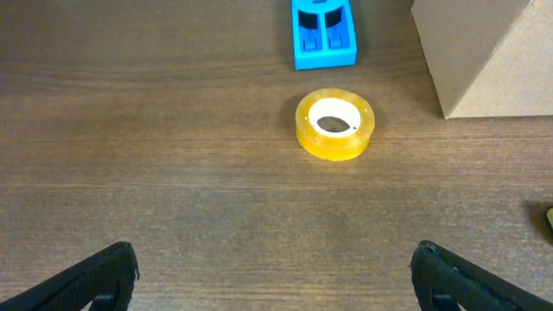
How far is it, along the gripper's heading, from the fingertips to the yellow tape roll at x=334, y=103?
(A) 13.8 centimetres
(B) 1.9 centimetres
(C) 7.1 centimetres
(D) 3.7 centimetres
A

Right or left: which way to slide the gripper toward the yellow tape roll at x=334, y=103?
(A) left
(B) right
B

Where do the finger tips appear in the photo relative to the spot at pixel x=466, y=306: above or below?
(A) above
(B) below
A

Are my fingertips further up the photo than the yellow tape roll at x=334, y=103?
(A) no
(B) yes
A

